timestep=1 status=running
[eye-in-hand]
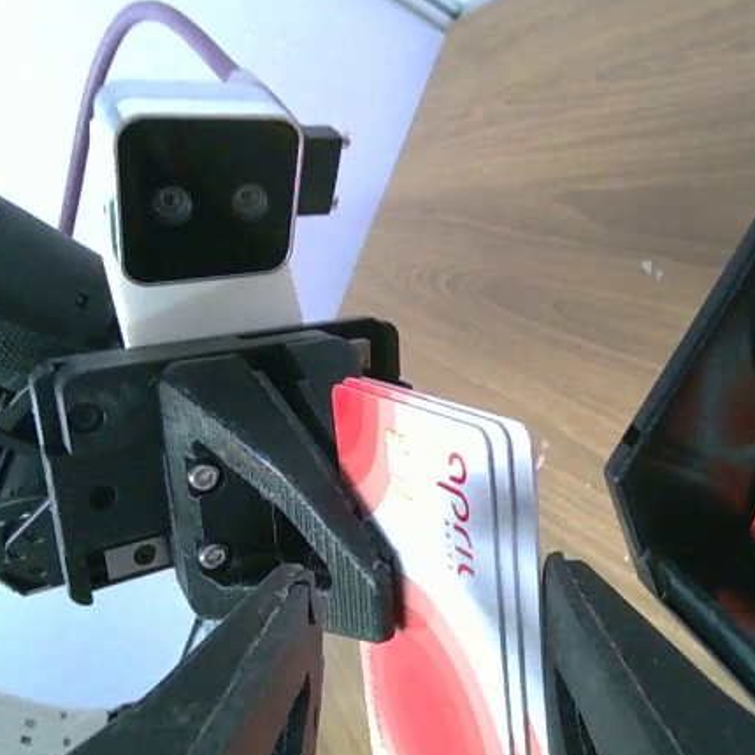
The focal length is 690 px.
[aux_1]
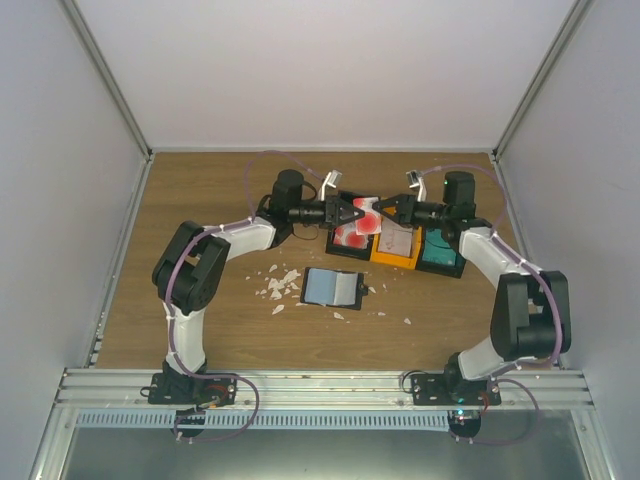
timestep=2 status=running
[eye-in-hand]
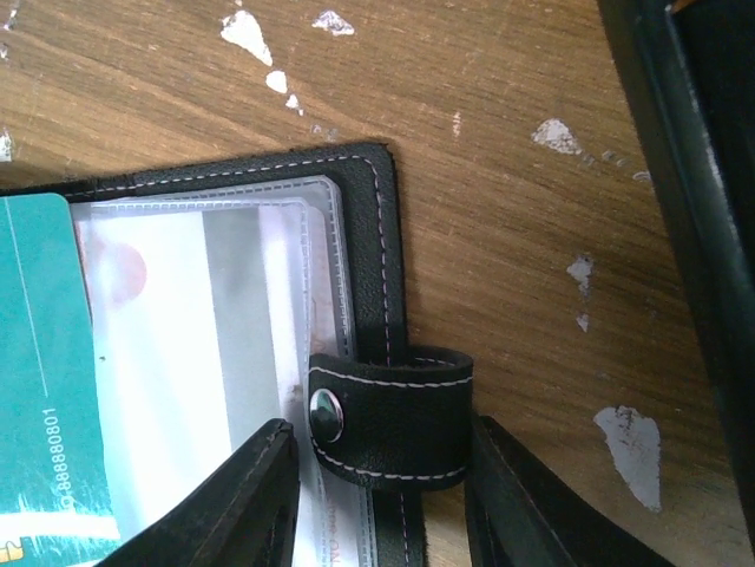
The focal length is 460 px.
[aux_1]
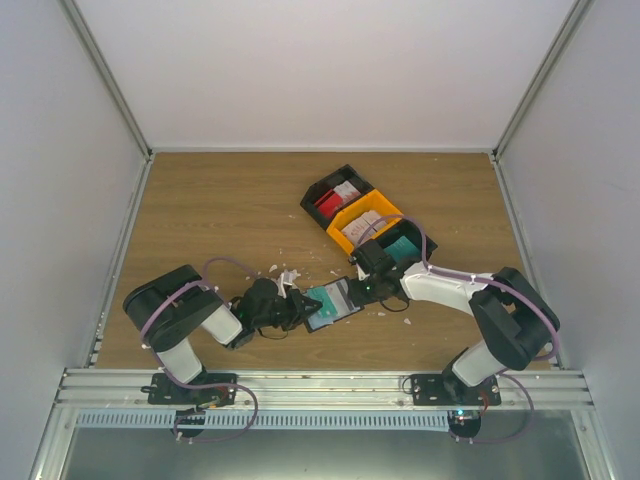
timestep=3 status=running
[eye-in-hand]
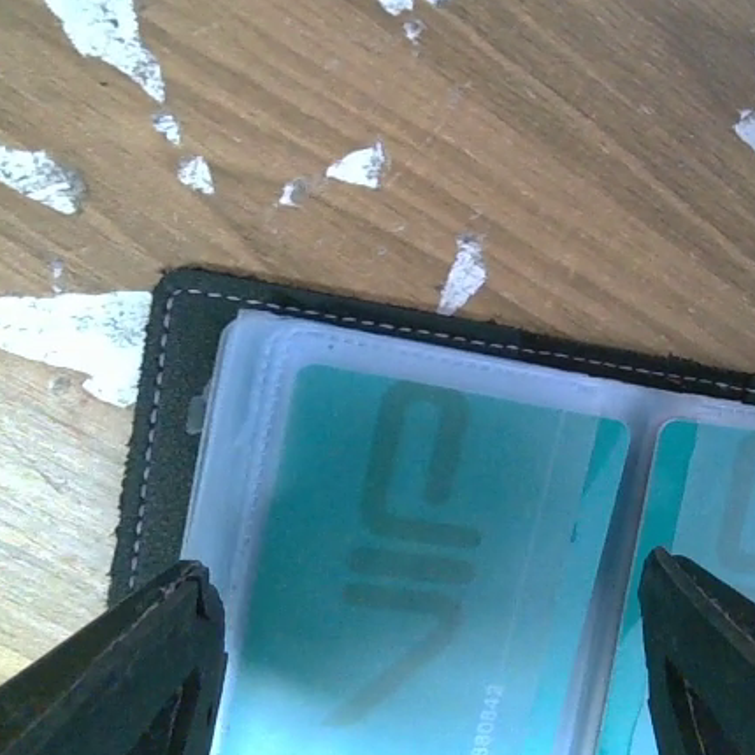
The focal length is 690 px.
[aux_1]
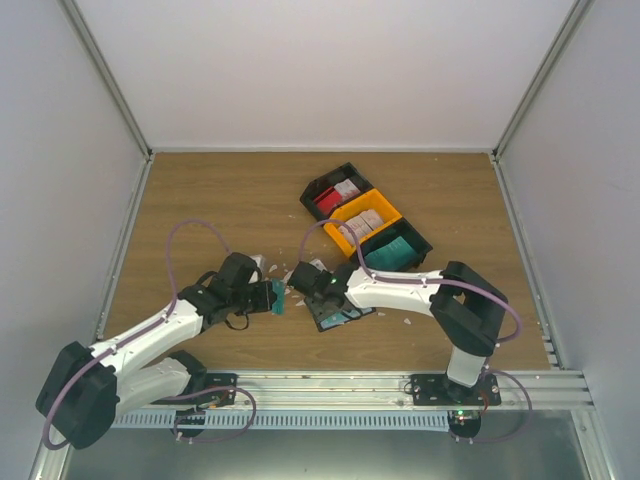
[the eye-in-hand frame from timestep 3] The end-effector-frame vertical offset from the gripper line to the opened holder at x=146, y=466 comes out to 0.4 in up.
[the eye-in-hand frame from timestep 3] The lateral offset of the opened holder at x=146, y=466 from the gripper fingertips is 1.7 in to the left.
